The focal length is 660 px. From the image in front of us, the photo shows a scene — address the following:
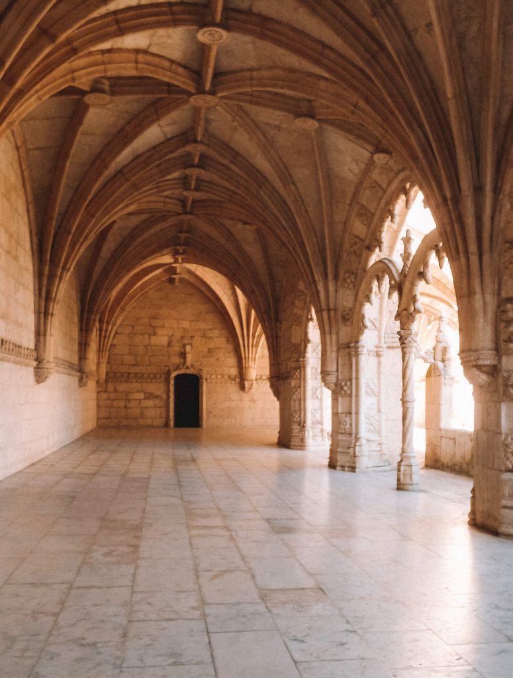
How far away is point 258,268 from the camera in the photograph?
15.9 meters

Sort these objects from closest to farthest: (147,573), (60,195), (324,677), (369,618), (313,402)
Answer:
(324,677)
(369,618)
(147,573)
(60,195)
(313,402)

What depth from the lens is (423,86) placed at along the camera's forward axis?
606cm

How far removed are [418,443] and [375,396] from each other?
5231 millimetres

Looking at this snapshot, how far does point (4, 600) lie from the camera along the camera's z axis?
366 centimetres

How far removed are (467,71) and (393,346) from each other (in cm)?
548

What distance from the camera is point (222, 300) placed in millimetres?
21938

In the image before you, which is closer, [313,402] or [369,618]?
[369,618]

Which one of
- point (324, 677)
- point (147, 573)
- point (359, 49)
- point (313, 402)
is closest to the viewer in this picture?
point (324, 677)

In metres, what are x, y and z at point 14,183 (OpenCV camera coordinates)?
(-3.37, -2.17, 9.23)

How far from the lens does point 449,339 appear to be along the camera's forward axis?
34.3 feet

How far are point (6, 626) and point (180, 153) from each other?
9126mm

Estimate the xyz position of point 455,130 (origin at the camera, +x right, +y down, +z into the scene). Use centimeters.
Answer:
(176, -185, 588)

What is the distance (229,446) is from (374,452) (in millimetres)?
4752

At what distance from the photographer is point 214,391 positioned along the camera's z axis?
22594mm

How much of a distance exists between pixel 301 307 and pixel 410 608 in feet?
34.7

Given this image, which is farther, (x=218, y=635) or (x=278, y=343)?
(x=278, y=343)

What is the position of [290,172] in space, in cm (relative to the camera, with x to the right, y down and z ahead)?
(51, -254, 1009)

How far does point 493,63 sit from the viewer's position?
18.0 ft

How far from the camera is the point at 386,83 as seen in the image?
6293 mm

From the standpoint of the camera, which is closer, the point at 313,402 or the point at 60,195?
the point at 60,195

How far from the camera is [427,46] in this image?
5953 millimetres

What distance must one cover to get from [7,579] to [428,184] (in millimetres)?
4837
